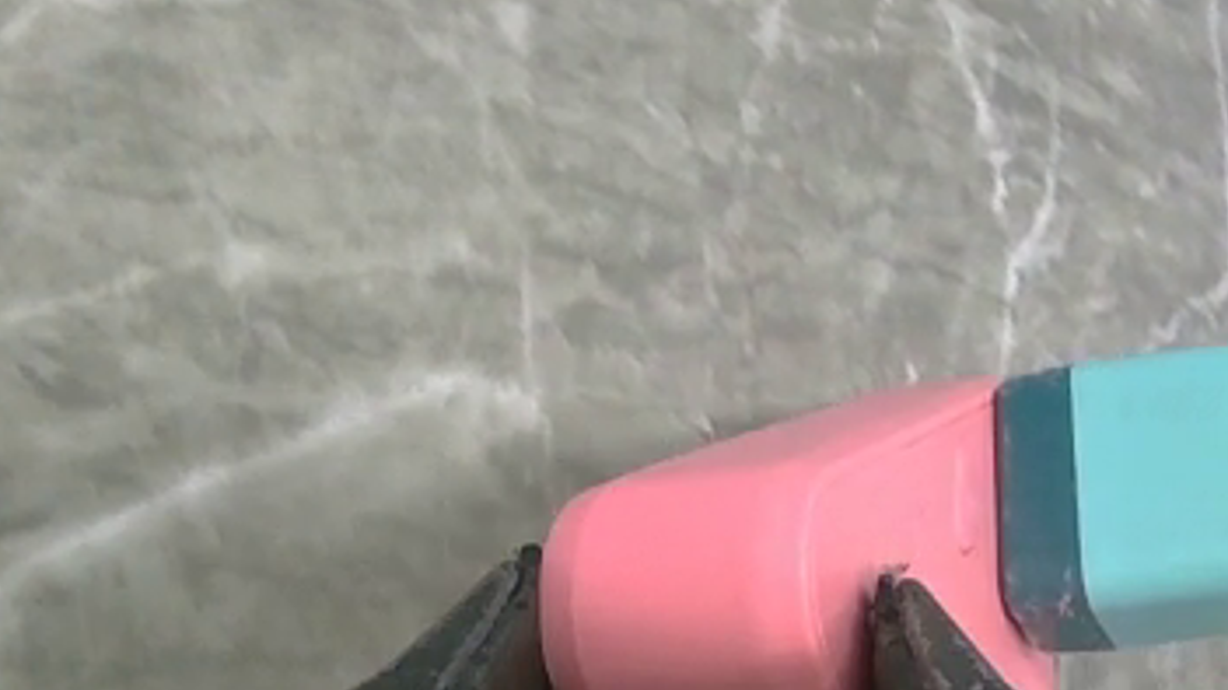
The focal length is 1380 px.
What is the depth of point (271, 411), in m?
0.189
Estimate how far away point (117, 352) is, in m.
0.178
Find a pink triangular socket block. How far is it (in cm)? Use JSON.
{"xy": [704, 579], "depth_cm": 13.2}
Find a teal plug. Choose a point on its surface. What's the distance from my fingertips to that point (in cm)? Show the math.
Where the fingertips would meet: at (720, 603), depth ≈ 14.9 cm
Teal plug: at (1156, 502), depth ≈ 19.8 cm
Forward = object depth - fingertip depth = 19.8 - 14.9 = 4.9 cm
Right of the fingertips ≈ 6.1 cm
Down from the fingertips ≈ -0.9 cm
Distance = √(forward² + right² + down²) = √(4.9² + 6.1² + (-0.9)²) = 7.9 cm
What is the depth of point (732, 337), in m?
0.251
